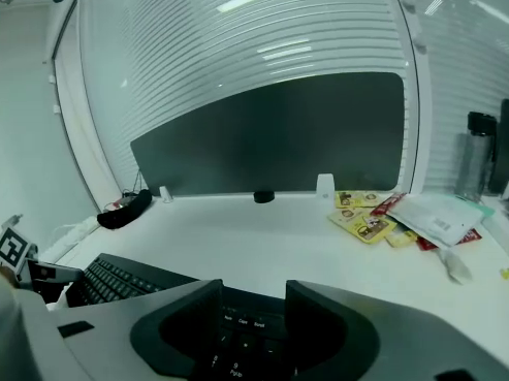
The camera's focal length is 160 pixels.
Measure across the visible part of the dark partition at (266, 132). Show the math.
True size ≈ 23.5 cm
Edges: (265, 85), (268, 190)
Apparent size = √((268 − 265)² + (190 − 85)²) = 105 px
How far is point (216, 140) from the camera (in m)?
0.368
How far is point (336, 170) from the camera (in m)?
0.311
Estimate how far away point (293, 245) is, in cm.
24.1
